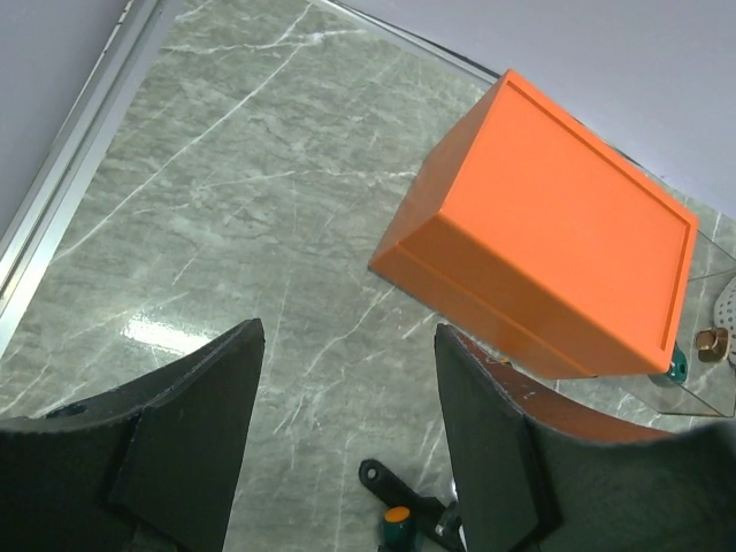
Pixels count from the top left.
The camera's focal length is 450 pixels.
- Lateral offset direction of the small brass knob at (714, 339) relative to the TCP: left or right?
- right
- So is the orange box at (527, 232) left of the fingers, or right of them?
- right
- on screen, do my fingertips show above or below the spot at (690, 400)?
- above
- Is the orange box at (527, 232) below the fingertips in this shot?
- no
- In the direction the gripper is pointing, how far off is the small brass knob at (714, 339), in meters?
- 0.151 m
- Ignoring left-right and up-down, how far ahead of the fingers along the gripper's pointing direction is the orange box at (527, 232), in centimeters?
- 16.5 cm
